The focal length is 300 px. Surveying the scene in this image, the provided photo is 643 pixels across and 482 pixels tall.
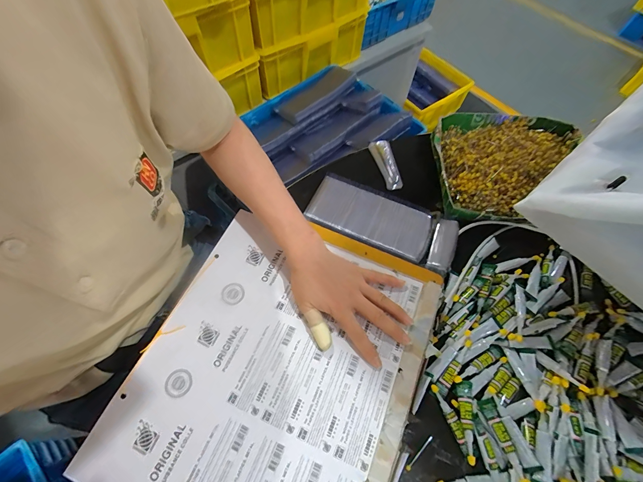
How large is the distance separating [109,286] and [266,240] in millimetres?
205

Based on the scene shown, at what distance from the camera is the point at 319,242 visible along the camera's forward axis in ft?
1.224

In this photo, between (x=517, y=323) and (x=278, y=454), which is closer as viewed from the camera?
(x=278, y=454)

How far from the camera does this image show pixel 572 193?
289 mm

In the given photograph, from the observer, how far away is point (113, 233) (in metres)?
0.218

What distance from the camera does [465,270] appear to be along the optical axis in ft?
1.445

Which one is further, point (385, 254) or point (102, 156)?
point (385, 254)

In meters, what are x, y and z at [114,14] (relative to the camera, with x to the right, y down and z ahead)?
(-0.130, -0.143, 0.188)

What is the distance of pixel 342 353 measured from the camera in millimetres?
356

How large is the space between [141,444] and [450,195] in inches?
20.13

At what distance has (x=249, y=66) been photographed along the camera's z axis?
76.0 centimetres

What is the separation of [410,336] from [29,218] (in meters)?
0.360

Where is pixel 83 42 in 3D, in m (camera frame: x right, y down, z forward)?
(-0.142, -0.118, 0.179)

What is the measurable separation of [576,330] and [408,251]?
243 millimetres

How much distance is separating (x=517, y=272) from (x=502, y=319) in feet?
0.255

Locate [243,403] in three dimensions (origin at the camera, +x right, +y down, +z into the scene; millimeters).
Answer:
(-84, 176, 324)

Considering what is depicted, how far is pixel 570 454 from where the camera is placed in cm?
32.9

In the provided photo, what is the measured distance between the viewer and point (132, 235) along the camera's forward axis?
0.235 m

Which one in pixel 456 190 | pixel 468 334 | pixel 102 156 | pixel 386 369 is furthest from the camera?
pixel 456 190

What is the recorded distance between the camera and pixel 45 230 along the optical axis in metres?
0.177

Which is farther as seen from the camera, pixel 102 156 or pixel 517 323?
pixel 517 323

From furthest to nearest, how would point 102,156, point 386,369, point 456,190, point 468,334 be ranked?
point 456,190 → point 468,334 → point 386,369 → point 102,156

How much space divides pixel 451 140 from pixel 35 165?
1.813ft
